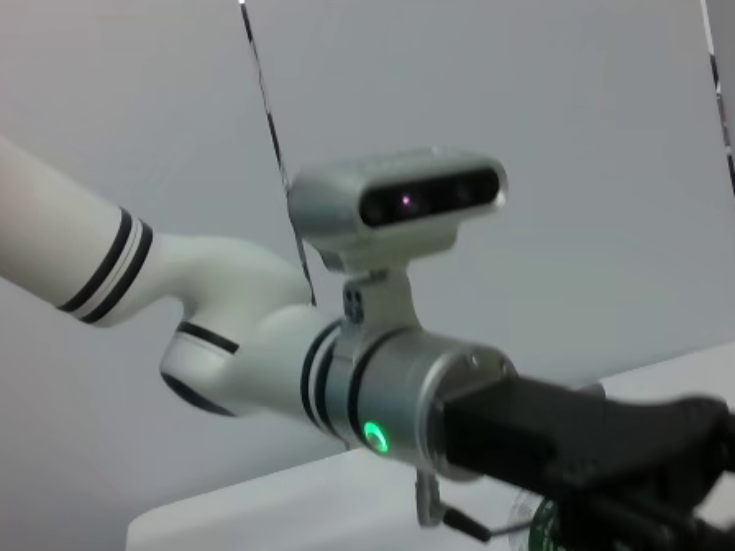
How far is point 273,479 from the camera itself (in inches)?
33.09

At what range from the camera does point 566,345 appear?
3.025ft

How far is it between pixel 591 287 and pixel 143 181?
41.3 centimetres

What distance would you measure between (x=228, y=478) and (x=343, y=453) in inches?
4.02

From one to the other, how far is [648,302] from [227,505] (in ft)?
1.408

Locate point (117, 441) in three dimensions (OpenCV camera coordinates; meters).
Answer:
(-0.213, 0.142, 0.863)

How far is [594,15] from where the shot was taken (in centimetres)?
89.0

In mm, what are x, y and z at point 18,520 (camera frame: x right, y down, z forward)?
(-291, 205, 853)

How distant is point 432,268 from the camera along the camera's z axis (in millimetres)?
896

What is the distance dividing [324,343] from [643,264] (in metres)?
0.525

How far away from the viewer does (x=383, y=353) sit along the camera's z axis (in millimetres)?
445

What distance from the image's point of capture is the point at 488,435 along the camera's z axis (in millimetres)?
387

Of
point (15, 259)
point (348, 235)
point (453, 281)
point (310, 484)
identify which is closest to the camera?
point (348, 235)

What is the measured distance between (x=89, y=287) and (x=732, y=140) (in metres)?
0.635

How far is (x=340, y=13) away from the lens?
85.7cm

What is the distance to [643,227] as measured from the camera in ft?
3.022

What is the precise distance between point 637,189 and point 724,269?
4.68 inches

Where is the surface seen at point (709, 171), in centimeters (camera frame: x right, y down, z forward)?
(32.2, -9.8, 92.5)

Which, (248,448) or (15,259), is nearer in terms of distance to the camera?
(15,259)

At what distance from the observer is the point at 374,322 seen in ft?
1.497

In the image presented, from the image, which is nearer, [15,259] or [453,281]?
[15,259]

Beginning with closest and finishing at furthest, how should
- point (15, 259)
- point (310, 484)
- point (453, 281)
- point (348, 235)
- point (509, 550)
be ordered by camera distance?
1. point (348, 235)
2. point (15, 259)
3. point (509, 550)
4. point (310, 484)
5. point (453, 281)

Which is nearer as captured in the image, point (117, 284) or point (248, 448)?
point (117, 284)
